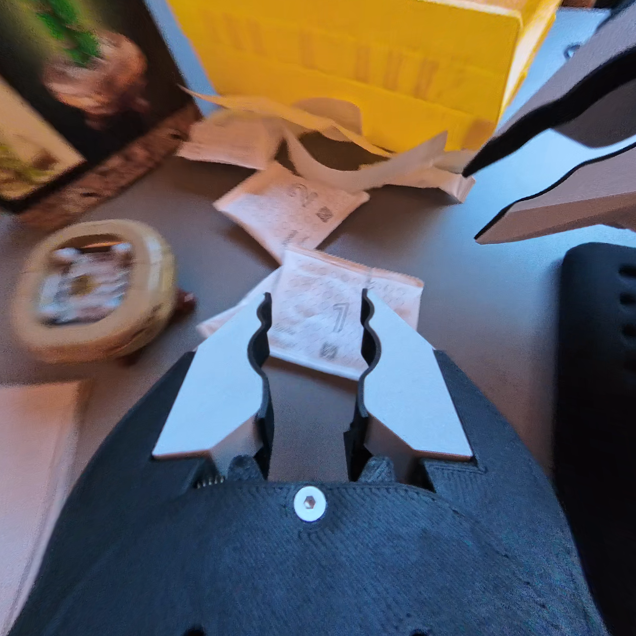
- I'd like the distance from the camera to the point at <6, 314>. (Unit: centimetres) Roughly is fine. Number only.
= 23
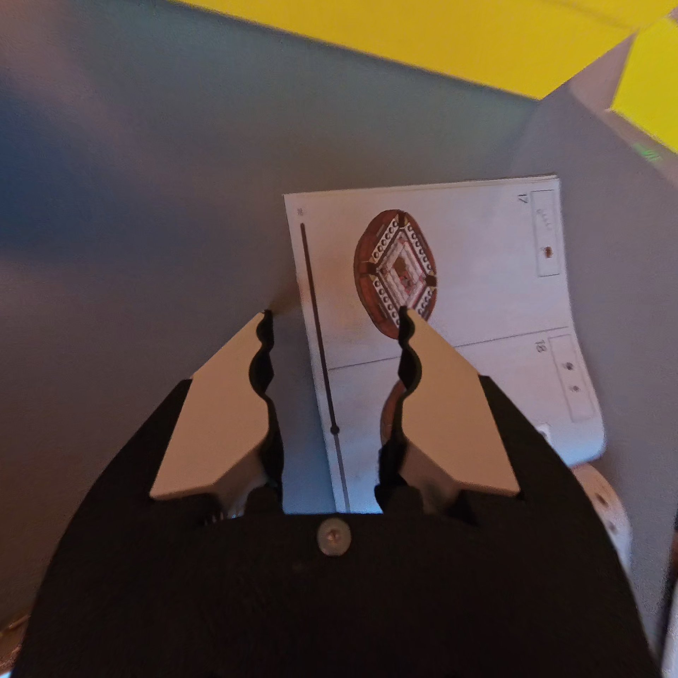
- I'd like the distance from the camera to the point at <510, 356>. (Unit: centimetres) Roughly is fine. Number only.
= 18
